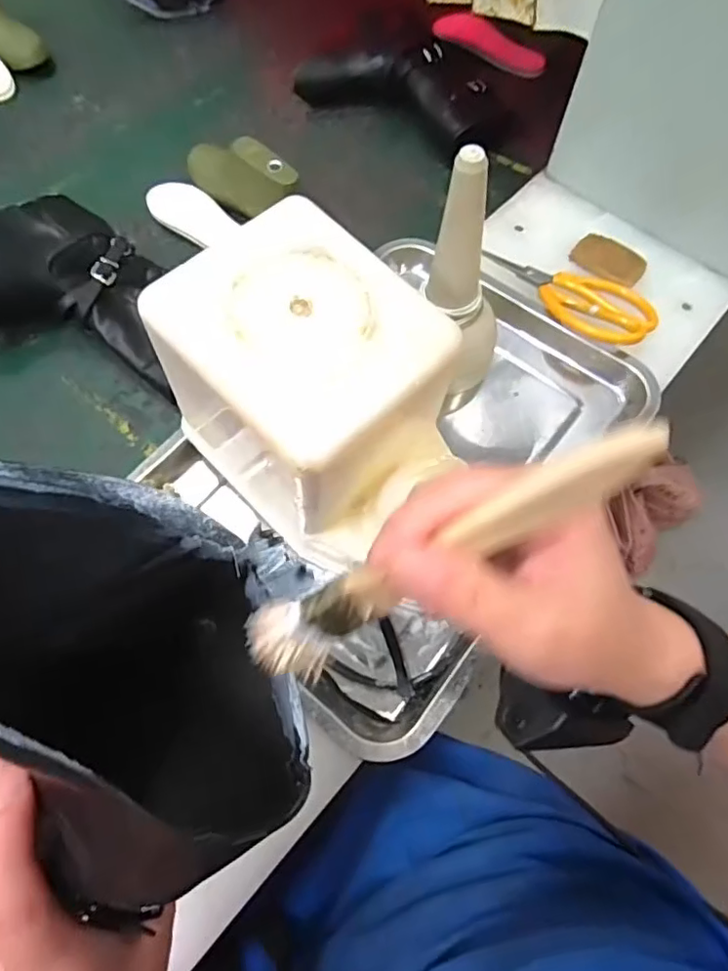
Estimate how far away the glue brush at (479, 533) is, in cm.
17.8
